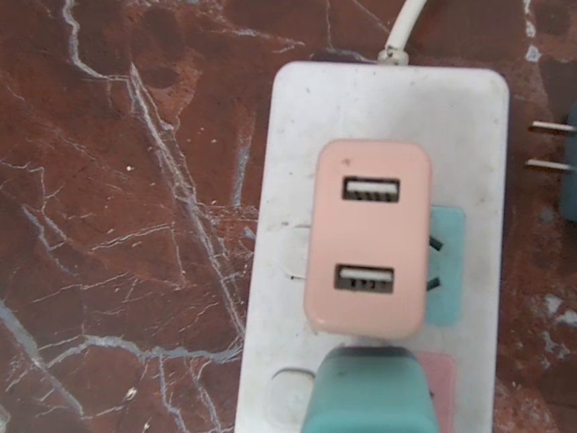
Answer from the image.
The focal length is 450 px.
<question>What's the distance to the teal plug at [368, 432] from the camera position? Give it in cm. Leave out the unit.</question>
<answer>8.0</answer>
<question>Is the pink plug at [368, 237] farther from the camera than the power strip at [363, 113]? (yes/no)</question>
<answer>No</answer>
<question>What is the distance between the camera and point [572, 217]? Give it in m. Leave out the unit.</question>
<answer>0.144</answer>
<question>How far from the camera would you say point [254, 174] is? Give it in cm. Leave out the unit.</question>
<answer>18.7</answer>
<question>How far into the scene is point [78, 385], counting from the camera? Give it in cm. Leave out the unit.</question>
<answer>19.5</answer>
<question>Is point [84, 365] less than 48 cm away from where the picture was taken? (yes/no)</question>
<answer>Yes</answer>
